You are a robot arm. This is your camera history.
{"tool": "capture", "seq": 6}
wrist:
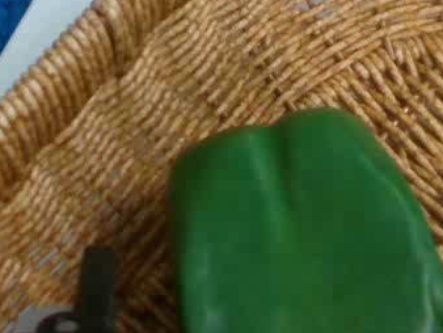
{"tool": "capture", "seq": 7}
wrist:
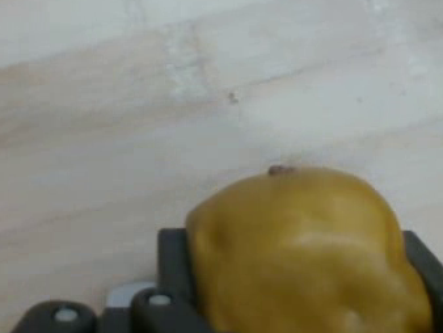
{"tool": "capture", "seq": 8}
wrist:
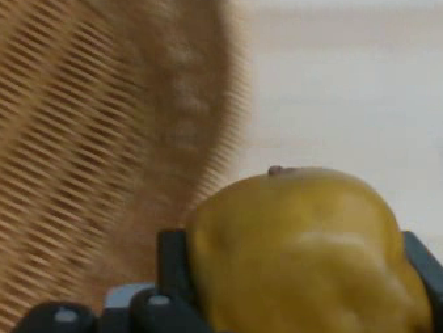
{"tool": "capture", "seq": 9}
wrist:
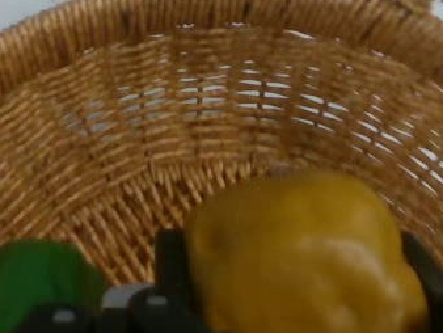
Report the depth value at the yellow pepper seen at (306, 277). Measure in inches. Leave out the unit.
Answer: 5.9
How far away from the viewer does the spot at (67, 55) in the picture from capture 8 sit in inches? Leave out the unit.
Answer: 15.9
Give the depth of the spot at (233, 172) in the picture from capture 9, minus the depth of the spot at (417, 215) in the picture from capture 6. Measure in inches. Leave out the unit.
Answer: 4.7
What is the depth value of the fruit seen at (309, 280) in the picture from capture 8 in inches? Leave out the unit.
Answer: 5.9
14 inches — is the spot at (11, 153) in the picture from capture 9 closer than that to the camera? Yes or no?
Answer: Yes.
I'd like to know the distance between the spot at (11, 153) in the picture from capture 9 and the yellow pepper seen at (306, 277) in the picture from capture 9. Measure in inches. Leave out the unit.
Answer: 6.3
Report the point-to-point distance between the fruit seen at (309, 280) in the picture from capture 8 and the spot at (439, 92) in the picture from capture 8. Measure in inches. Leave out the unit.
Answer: 11.2
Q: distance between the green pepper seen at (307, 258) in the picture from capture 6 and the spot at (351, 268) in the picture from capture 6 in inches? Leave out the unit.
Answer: 0.4
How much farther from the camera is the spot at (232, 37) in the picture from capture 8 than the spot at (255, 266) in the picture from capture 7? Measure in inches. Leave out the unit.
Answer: 7.0
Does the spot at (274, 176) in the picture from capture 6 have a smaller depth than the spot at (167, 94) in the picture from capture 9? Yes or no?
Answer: Yes.
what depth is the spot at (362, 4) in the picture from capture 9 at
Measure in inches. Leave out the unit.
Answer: 10.3
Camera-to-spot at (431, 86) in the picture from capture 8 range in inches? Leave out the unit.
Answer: 16.2
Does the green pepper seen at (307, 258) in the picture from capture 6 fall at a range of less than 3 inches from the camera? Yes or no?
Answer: No.
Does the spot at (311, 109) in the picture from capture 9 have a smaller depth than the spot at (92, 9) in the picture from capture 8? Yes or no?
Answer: Yes.
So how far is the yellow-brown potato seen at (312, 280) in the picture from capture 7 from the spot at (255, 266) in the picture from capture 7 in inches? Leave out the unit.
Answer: 0.4
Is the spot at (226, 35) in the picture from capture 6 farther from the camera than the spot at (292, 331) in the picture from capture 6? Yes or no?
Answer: Yes.
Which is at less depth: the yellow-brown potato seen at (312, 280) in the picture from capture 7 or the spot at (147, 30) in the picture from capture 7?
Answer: yellow-brown potato seen at (312, 280) in the picture from capture 7
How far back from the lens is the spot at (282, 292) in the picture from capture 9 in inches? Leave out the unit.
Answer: 5.9
